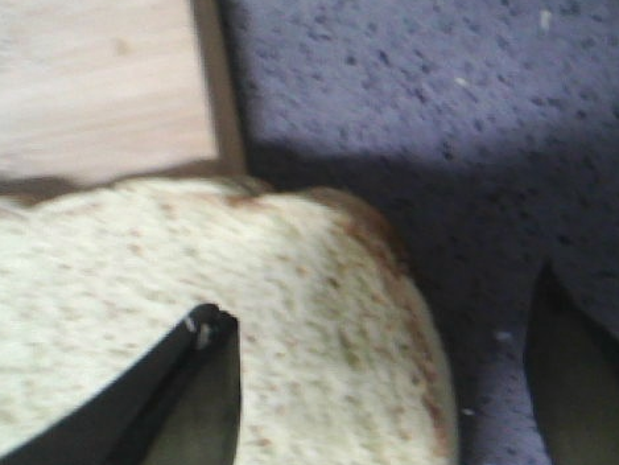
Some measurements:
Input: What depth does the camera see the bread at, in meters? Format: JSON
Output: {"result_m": 0.166}
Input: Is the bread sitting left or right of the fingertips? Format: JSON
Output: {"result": "left"}
